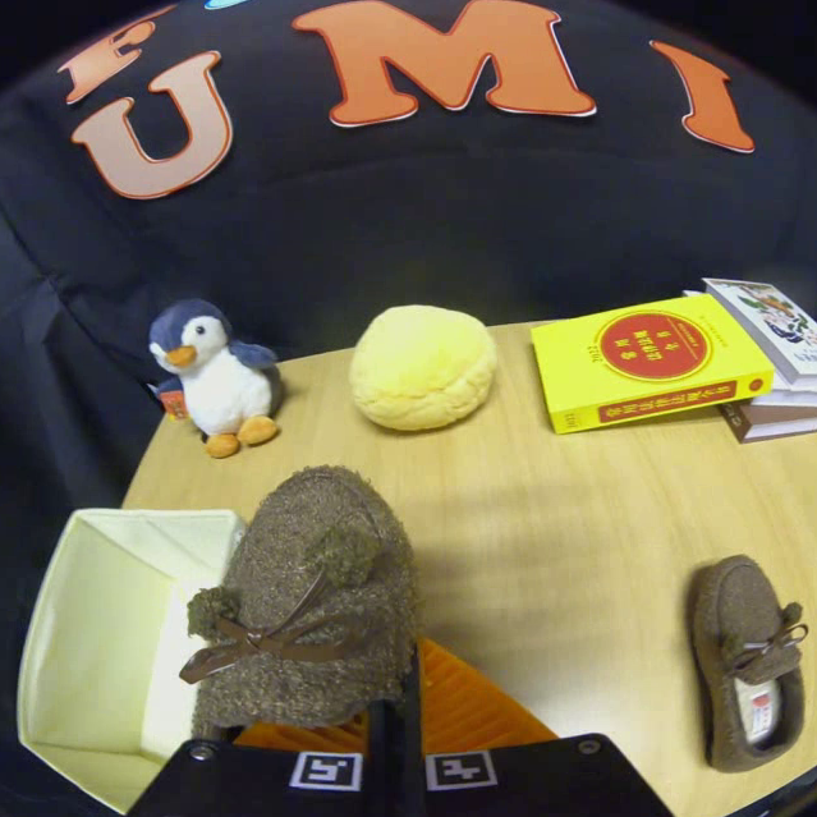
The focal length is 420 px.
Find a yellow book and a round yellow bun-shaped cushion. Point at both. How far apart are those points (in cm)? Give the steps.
Yellow book: at (647, 367), depth ~ 38.7 cm
Round yellow bun-shaped cushion: at (422, 367), depth ~ 41.2 cm
Difference across the image ~ 24.7 cm
Depth difference = 41.2 - 38.7 = 2.5 cm
Straight-line distance = sqrt(difference across the image**2 + depth difference**2) = sqrt(24.7**2 + 2.5**2) = 24.8 cm
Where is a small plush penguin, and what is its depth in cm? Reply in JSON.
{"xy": [214, 377], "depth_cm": 47.9}
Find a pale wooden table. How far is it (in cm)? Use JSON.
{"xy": [590, 558], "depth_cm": 34.7}
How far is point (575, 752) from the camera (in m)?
0.061
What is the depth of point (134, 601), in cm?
34.2
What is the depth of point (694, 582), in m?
0.299
